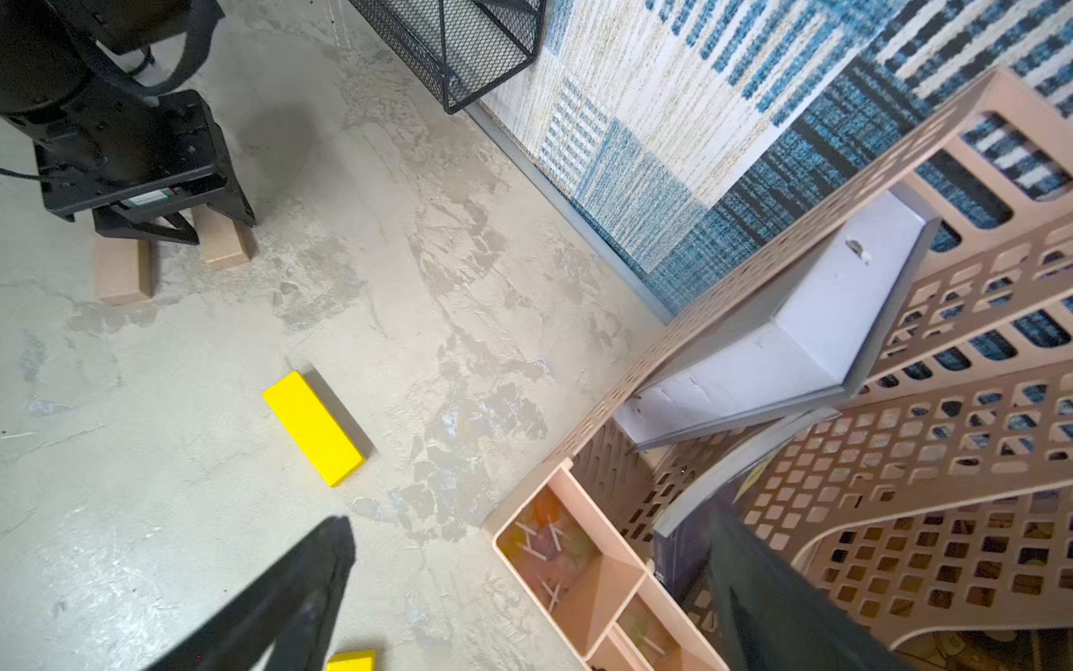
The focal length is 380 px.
Operator: please estimate depth for the yellow bar at pixel 311,425
Give it in centimeters.
Robot: Close to 30 cm.
Operator: Sanity check: how long is the yellow bar at pixel 311,425 really (centimeters)?
Robot: 9 cm, roughly.
